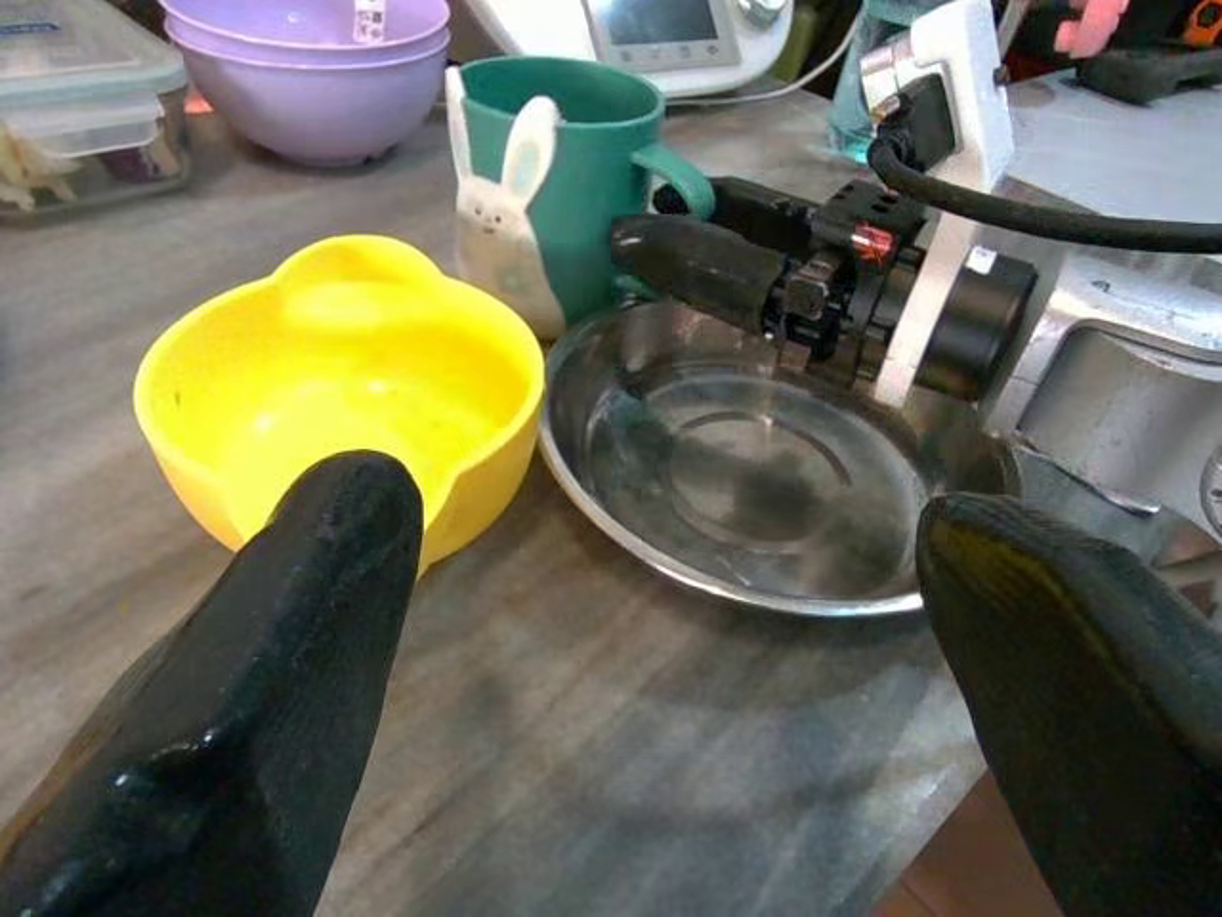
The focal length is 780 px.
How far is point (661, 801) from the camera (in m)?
0.197
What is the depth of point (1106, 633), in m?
0.067
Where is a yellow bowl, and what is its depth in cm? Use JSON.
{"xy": [354, 348], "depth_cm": 26.2}
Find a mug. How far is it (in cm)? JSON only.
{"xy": [554, 134], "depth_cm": 25.7}
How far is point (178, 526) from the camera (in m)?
0.240
